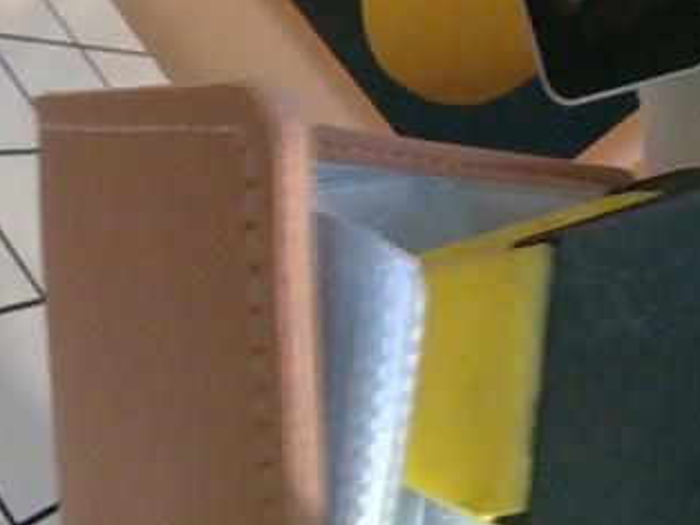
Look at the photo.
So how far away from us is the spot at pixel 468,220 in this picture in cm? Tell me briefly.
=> 13.9 cm, roughly.
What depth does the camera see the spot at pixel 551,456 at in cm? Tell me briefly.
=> Depth: 10.9 cm.
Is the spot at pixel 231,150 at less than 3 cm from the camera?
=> no
